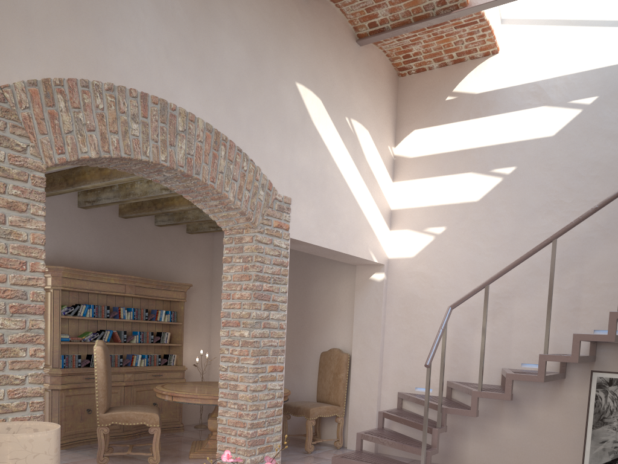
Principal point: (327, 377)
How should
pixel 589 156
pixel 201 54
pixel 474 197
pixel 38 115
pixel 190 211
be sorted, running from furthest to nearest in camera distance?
pixel 190 211 > pixel 474 197 > pixel 589 156 > pixel 201 54 > pixel 38 115

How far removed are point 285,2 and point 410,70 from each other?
205 cm

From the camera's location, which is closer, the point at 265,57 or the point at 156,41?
the point at 156,41

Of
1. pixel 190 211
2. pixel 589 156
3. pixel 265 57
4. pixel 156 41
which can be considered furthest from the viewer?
pixel 190 211

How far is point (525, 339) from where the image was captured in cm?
560

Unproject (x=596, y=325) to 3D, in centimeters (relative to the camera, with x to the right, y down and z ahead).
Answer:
(257, -50, 523)

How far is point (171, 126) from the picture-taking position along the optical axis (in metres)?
3.71

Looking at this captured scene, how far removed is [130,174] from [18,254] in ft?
7.30

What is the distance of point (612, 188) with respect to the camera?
5.11 meters

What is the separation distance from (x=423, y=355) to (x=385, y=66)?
3201mm

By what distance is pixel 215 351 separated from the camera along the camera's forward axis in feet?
26.5

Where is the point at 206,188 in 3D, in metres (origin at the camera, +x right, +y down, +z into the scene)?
(-0.90, -1.42, 4.09)

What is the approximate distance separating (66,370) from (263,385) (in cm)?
260

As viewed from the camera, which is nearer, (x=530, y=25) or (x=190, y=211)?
(x=530, y=25)

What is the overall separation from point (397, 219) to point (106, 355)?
3.53m

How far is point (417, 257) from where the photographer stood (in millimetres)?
6232

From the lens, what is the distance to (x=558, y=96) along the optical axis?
5.34m

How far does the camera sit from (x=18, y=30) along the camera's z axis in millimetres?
2875

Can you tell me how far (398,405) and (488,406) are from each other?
105 cm

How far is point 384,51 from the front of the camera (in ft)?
19.4

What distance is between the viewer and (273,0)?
4.45 m

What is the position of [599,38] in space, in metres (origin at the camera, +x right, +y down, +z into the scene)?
(2.55, -3.17, 5.12)

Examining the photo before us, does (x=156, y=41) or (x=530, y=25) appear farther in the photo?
(x=530, y=25)
